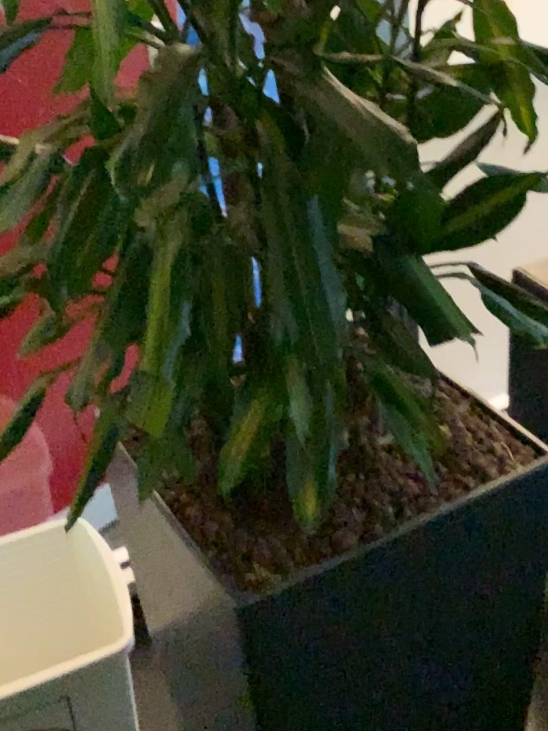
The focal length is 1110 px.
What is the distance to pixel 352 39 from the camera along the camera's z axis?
3.11 feet

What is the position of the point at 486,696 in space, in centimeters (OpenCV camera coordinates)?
(26, 40, 138)

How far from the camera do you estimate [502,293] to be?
1.01 meters

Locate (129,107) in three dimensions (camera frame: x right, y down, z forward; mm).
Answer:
(-106, -188, 802)

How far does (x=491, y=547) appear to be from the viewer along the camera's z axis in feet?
3.99

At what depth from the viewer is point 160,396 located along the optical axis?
0.90 meters

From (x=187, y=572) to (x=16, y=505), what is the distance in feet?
3.19

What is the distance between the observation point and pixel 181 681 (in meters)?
1.40

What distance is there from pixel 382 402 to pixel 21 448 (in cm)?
116

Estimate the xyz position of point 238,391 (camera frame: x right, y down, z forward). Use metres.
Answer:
(-0.03, 0.02, 1.08)

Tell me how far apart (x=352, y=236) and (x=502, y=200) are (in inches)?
6.3

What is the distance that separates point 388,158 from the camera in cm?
75

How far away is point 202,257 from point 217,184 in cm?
13

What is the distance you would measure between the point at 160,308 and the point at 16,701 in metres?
0.97

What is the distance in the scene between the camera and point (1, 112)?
5.60ft

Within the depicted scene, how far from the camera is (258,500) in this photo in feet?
3.88

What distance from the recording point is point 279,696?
115 centimetres
